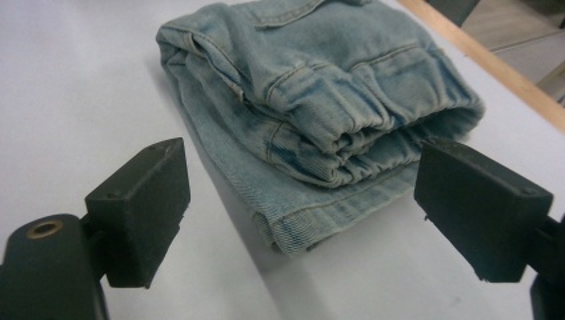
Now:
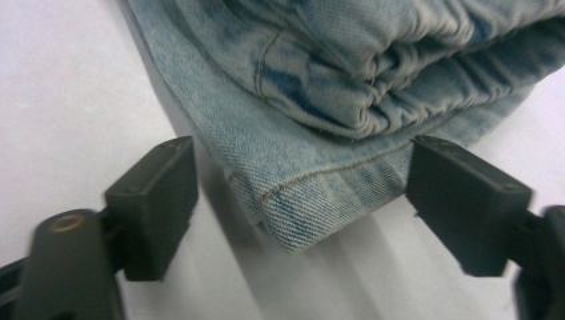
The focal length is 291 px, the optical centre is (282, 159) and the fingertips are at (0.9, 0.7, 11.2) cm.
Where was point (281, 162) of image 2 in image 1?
[283, 203]
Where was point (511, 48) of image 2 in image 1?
[436, 122]
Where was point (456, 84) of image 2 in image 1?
[399, 149]
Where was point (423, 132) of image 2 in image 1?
[382, 179]
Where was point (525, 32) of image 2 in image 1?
[440, 114]
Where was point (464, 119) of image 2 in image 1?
[411, 170]
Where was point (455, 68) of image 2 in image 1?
[398, 138]
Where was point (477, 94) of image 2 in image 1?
[414, 154]
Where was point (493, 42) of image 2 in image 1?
[413, 124]
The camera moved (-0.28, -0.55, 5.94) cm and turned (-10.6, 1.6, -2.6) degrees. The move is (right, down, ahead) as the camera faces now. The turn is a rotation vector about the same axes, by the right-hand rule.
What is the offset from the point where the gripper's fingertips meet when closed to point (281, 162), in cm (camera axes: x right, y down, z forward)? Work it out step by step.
Same point in image 1: (283, 203)
Lens distortion: small
With the camera's turn undone = (283, 203) rotated by (10.6, -1.6, 2.6) degrees = (274, 149)
Parallax in y = 149 − 162 = -13 px
Pixels from centre = 149 − 159 = -10 px
Depth = (focal length × move down − pixels from centre × move ahead) ÷ parallax = (291 × (-0.55) − (-10) × 5.94) ÷ (-13) = (-160.05 − (-59.4)) ÷ (-13) = -100.65 ÷ (-13) = 7.7 cm
Right of the camera = (x − centre x) × depth ÷ focal length = (281 − 282) × 7.7 ÷ 291 = 0.0 cm
Down from the camera = (y − centre y) × depth ÷ focal length = (162 − 159) × 7.7 ÷ 291 = 0.1 cm
From the fingertips = (right, down, depth) − fingertips = (0.0, 0.1, 7.7) − (0.9, 0.7, 11.2) = (-0.9, -0.6, -3.5) cm
Is that point where the fingertips would close? maybe
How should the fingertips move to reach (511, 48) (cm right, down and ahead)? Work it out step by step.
Same point in image 1: (436, 122)
Lens distortion: small
With the camera's turn undone = (436, 122) rotated by (10.6, -1.6, 2.6) degrees = (434, 73)
Parallax in x = 434 − 511 = -77 px
Pixels from centre = 434 − 282 = 152 px
Depth = (focal length × move right − pixels from centre × move ahead) ÷ parallax = (291 × (-0.28) − 152 × 5.94) ÷ (-77) = (-81.48 − 902.88) ÷ (-77) = -984.36 ÷ (-77) = 12.8 cm
Right of the camera = (x − centre x) × depth ÷ focal length = (511 − 282) × 12.8 ÷ 291 = 10.1 cm
Down from the camera = (y − centre y) × depth ÷ focal length = (48 − 159) × 12.8 ÷ 291 = -4.9 cm
From the fingertips = (right, down, depth) − fingertips = (10.1, -4.9, 12.8) − (0.9, 0.7, 11.2) = (9.2, -5.6, 1.6) cm
Is that point where the fingertips would close? no
